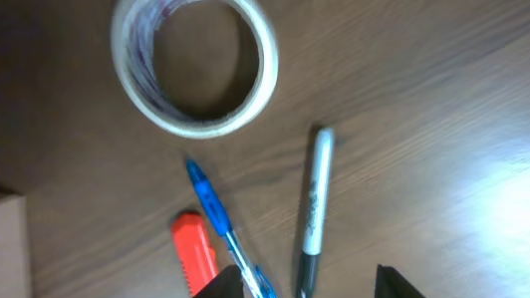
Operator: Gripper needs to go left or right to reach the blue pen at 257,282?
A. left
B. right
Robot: A
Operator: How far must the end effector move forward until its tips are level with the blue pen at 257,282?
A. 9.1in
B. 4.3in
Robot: B
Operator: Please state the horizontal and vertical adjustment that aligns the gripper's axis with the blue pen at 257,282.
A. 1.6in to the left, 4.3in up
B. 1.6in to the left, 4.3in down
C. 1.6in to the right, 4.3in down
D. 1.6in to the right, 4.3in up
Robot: B
